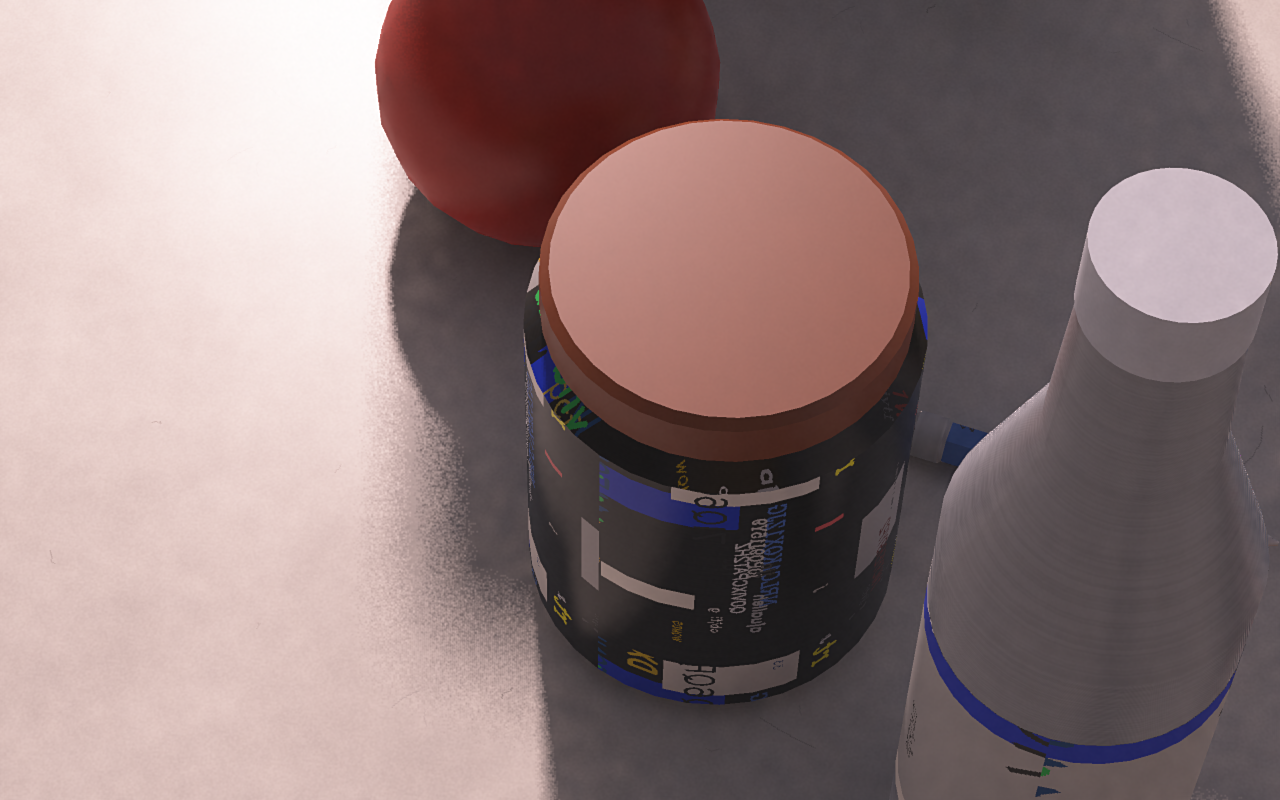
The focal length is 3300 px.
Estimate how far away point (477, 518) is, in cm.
76.0
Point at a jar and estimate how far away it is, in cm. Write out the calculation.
Position in the image: (720, 408)
Edge pixels: (525, 404), (915, 419)
Size in the image = sqrt((915 - 525)**2 + (419 - 404)**2) = 390 px
Real size ~ 8.0 cm
Distance from the camera = focal length * real size / size in the image = 3300 * 8.0 / 390 = 67.7 cm
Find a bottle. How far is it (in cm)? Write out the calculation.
Position in the image: (1104, 527)
Edge pixels: (957, 469), (1264, 524)
Size in the image = sqrt((1264 - 957)**2 + (524 - 469)**2) = 312 px
Real size ~ 5.6 cm
Distance from the camera = focal length * real size / size in the image = 3300 * 5.6 / 312 = 59.2 cm
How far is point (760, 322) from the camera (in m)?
0.650
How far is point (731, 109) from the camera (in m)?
0.825
